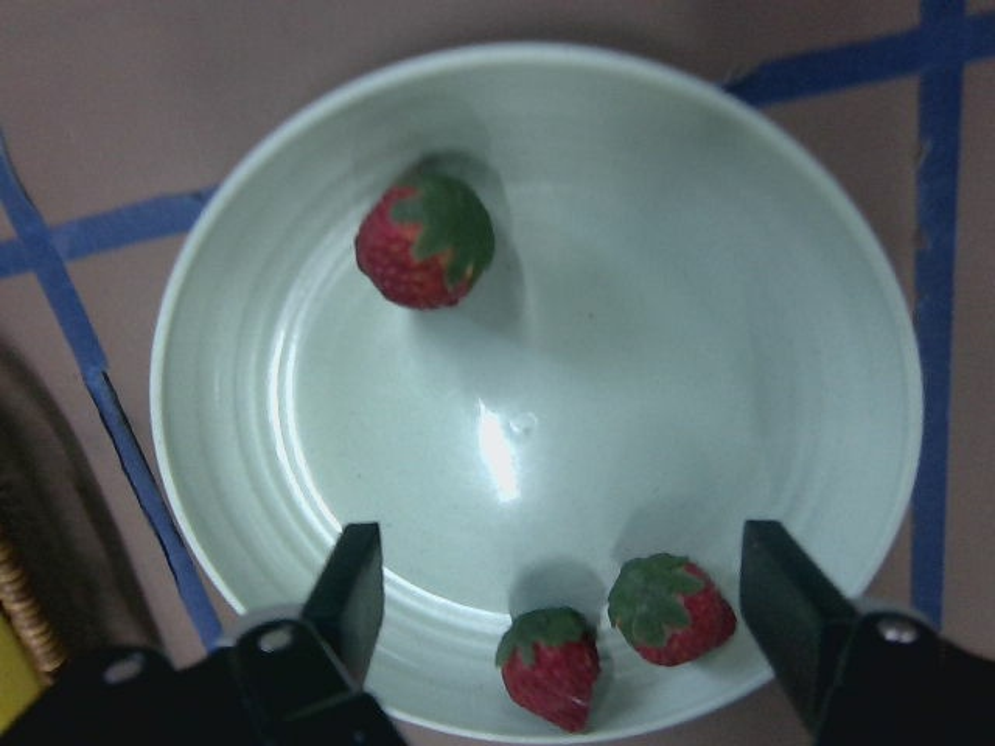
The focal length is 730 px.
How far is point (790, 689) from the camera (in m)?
0.125
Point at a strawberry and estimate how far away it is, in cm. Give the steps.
Pixel: (548, 653)
Opposite edges: (535, 713), (562, 607)
Span in pixels = √((562 - 535)² + (713 - 607)²) = 109 px
Physical span ≈ 3.2 cm
Depth = focal length × physical span / span in pixels = 730 × 3.2 / 109 = 21.4 cm
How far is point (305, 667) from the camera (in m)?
0.097
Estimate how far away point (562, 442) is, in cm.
21.0
